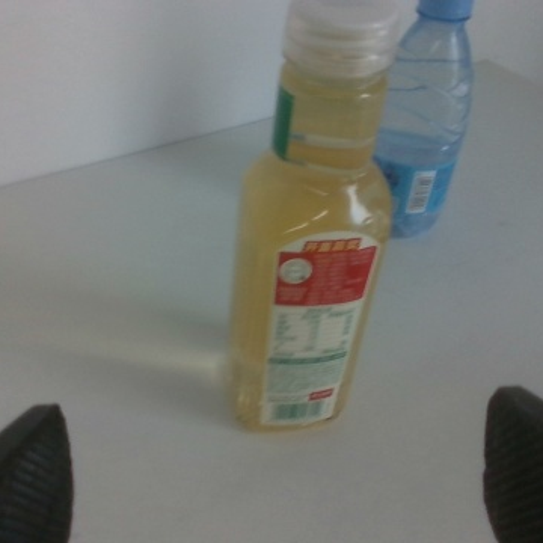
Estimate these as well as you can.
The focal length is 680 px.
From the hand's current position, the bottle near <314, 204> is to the right.
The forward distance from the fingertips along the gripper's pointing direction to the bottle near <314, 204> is fifteen centimetres.
